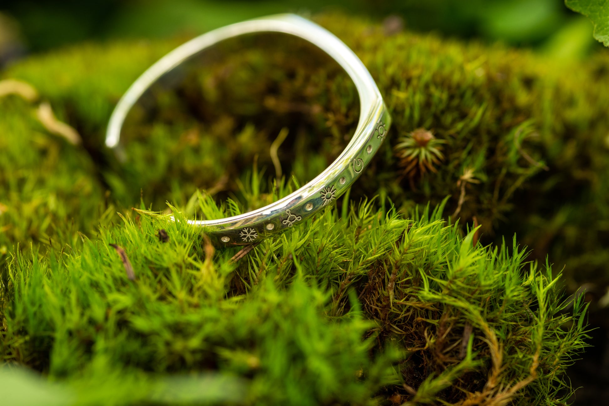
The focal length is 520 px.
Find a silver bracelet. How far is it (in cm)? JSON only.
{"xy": [325, 179], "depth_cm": 10.2}
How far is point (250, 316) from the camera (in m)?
0.082
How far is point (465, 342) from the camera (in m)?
0.089
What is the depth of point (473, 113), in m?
0.124
